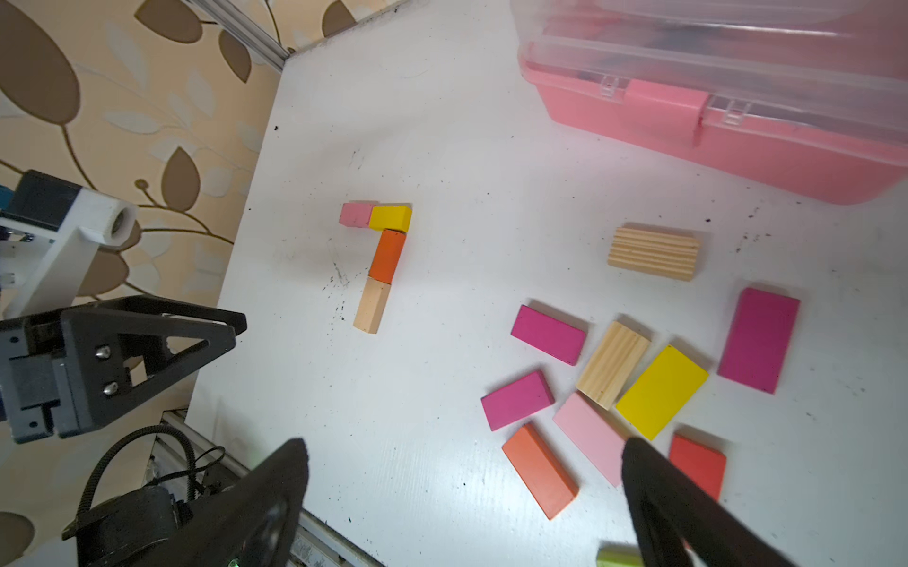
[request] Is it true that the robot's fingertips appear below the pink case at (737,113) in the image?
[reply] Yes
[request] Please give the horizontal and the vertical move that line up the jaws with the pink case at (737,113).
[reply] Right by 162 millimeters, then up by 86 millimeters
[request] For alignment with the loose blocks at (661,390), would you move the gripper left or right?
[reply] Right
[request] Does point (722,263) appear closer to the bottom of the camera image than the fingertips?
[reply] No
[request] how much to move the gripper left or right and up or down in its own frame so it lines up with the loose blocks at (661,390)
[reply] Right by 144 millimeters, then down by 82 millimeters
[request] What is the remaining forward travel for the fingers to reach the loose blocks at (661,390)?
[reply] Approximately 110 millimeters
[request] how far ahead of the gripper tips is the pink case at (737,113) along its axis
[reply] Approximately 147 millimeters
